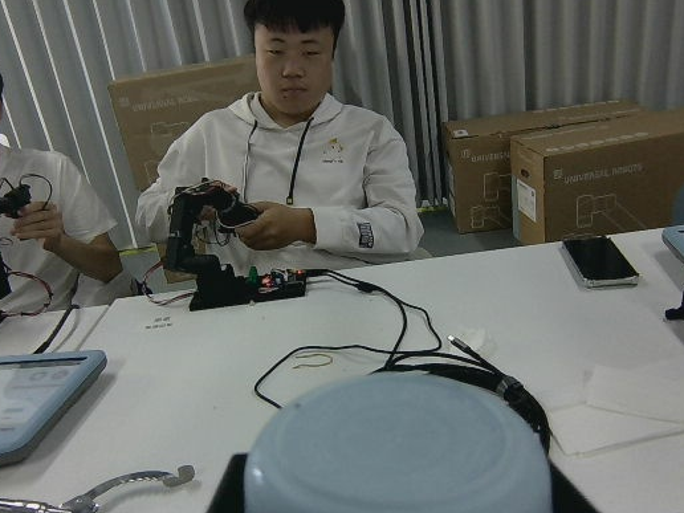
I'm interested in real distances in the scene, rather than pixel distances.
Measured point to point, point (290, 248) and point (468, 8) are 2.30 meters apart.
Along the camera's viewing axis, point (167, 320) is 1.03 meters out.
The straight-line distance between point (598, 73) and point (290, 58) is 2.51 meters.
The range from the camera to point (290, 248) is 1.29 meters.
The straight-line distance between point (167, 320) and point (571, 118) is 2.50 meters.
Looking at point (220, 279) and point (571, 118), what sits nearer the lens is point (220, 279).
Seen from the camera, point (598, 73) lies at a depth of 3.21 meters.
